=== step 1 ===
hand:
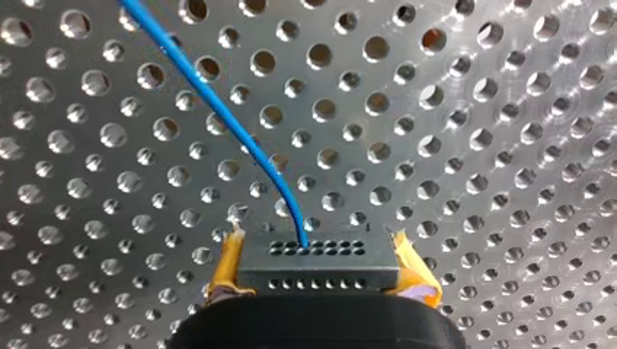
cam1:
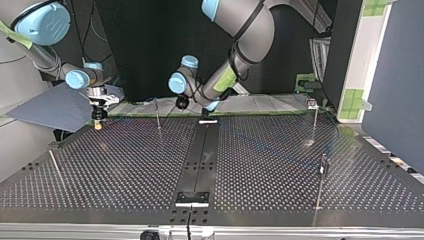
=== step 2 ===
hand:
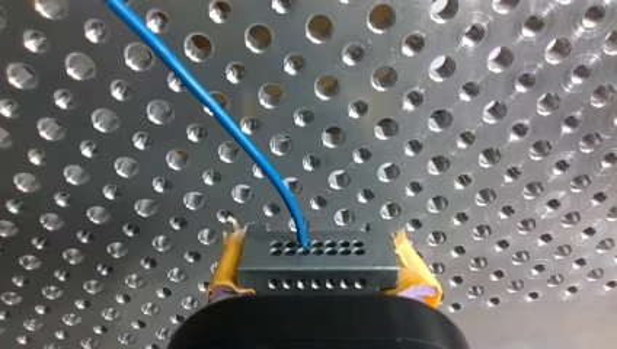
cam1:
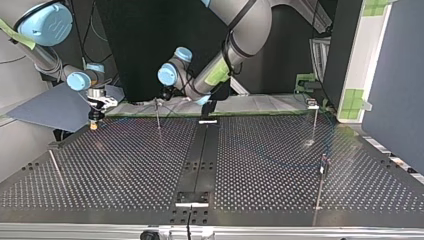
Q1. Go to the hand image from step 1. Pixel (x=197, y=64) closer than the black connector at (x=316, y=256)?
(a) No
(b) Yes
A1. (a)

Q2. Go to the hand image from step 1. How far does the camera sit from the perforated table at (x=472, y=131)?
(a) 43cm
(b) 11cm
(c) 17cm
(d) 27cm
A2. (c)

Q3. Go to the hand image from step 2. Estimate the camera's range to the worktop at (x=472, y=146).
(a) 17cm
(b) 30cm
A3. (a)

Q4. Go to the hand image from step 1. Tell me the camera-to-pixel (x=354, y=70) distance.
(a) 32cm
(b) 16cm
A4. (b)

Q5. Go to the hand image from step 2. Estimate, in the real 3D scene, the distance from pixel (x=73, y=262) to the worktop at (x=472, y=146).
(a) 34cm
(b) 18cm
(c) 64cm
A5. (b)

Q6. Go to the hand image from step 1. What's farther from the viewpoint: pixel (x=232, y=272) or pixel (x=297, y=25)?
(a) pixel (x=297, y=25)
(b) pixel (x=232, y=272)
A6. (a)

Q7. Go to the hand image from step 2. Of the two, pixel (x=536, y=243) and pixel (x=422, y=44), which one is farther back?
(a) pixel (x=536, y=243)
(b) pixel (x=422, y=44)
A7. (a)

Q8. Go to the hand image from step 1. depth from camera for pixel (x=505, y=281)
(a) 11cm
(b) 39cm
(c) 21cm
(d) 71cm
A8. (c)

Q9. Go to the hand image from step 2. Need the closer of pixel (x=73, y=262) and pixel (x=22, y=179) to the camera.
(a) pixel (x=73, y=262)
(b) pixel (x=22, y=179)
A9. (b)

